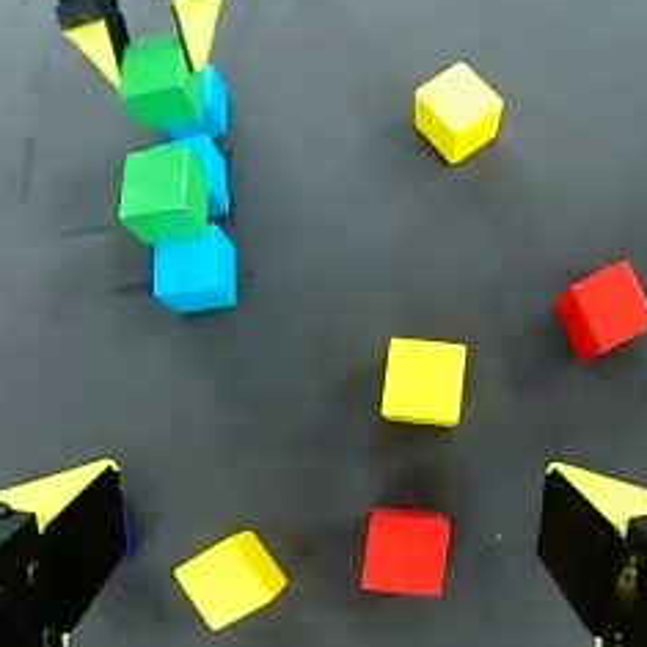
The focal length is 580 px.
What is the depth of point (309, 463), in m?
0.24
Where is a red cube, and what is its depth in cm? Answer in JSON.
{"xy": [607, 309], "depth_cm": 21.3}
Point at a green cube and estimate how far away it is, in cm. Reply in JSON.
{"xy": [166, 191], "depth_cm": 22.6}
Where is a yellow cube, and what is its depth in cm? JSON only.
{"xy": [458, 111], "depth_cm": 25.1}
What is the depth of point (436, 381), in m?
0.21
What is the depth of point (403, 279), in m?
0.26
